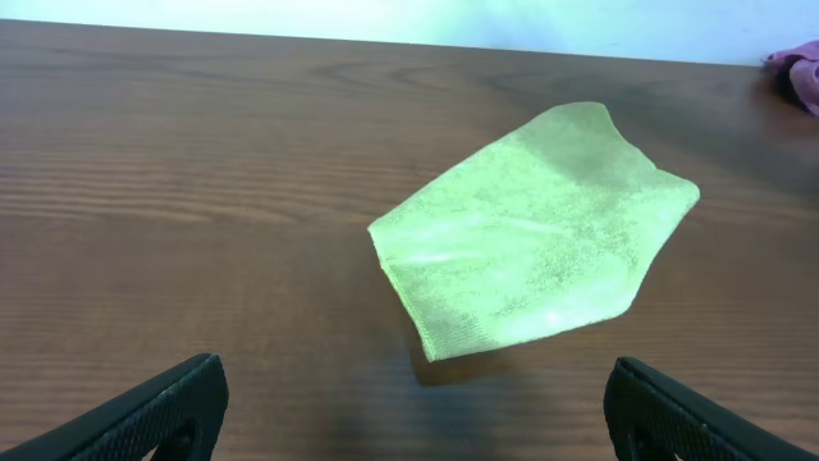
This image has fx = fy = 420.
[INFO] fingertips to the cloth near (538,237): 24.8cm
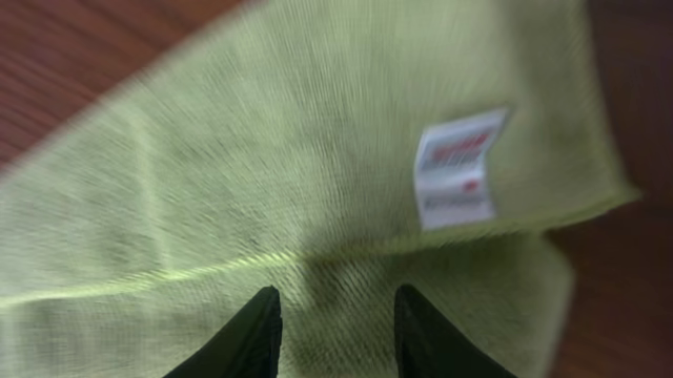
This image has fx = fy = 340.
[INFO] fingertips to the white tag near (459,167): 6.9cm
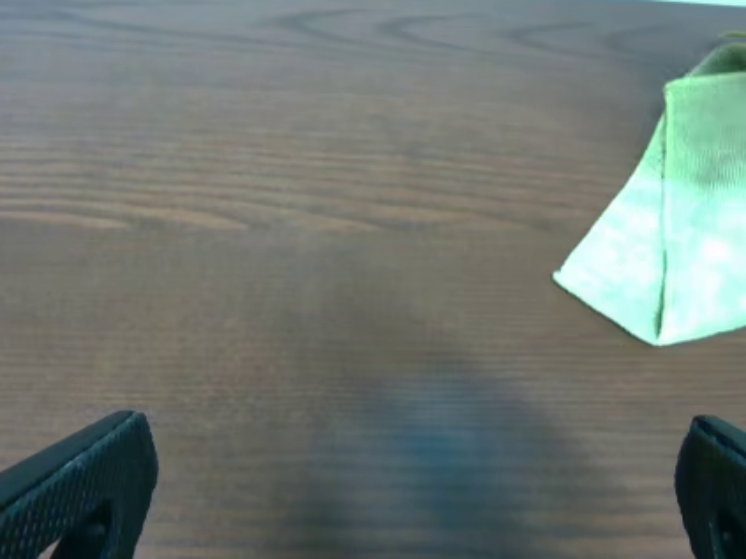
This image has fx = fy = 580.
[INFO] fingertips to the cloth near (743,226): 33.3cm
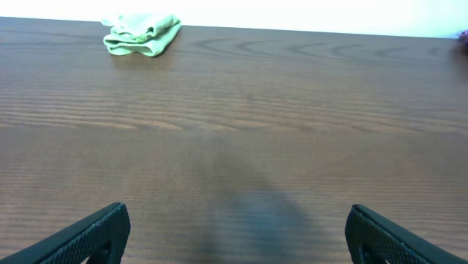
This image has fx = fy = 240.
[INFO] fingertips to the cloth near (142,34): 42.9cm
